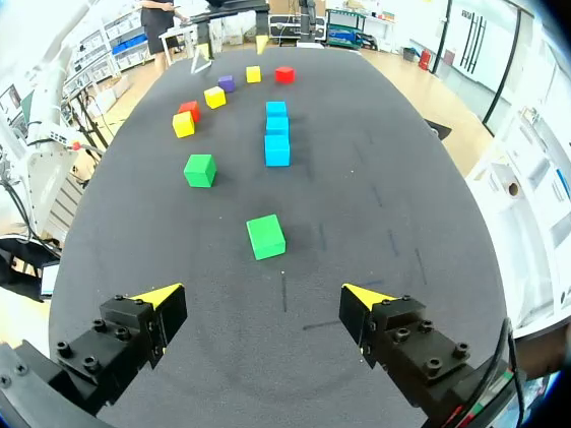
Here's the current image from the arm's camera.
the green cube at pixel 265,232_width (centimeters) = 2.9
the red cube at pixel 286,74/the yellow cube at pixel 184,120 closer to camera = yellow cube
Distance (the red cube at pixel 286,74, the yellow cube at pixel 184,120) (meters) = 0.246
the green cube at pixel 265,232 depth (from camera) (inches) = 7.7
